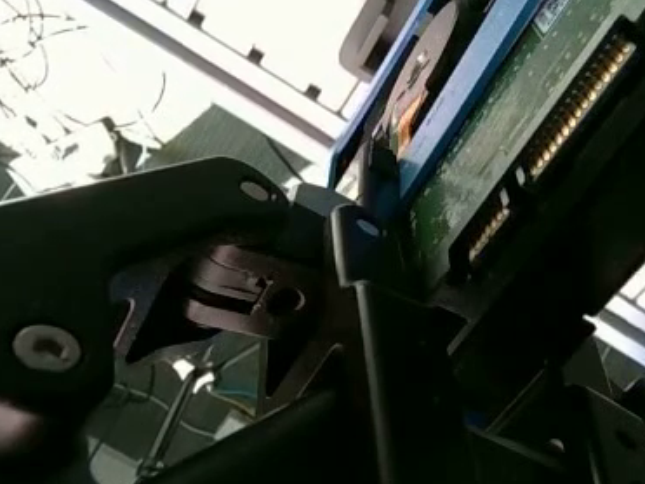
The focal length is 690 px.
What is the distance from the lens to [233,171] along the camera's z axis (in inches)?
4.49

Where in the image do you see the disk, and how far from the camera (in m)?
(517, 134), 0.112 m

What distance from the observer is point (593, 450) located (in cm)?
9.1

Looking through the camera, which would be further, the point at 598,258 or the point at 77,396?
the point at 598,258

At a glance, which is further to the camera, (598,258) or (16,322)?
(598,258)

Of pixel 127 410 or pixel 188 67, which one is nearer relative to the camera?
pixel 188 67

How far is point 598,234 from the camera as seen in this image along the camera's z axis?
0.099 meters

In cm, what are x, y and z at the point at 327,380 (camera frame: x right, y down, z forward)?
(0.1, 1.9, 9.4)

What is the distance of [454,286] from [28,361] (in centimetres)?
6.6

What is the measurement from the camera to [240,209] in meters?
0.107

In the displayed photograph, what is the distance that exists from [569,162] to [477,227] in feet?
0.064

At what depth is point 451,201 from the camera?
4.96 inches

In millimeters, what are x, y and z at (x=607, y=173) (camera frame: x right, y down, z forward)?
(40, -10, 94)

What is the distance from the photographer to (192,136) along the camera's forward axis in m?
1.386

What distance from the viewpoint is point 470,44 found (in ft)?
0.495

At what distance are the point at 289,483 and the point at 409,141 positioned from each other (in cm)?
10.7

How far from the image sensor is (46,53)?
134.8 cm
